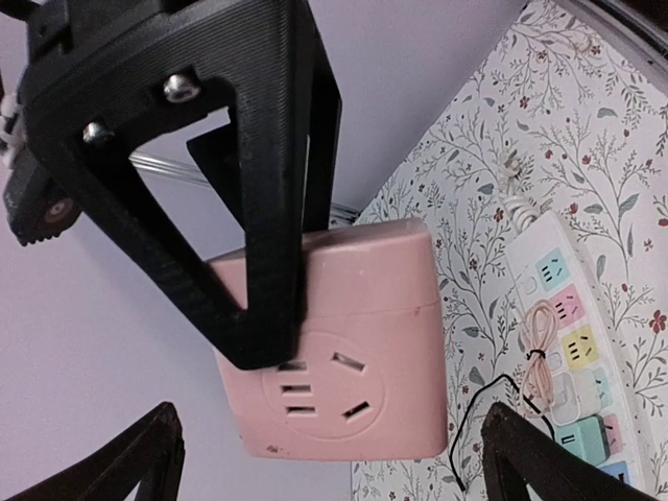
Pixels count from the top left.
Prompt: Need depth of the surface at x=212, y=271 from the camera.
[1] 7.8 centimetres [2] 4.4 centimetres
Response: 1

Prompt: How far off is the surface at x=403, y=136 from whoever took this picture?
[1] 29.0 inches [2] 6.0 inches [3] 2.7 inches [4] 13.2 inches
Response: 1

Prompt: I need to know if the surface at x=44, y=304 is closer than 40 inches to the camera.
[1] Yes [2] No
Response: 1

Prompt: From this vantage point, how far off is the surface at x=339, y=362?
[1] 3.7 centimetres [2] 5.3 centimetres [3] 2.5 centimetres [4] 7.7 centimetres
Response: 4

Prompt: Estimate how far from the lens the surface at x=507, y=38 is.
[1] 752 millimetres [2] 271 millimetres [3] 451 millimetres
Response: 3

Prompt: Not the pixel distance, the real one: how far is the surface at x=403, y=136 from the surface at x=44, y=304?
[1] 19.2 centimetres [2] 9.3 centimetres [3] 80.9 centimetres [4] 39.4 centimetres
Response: 3

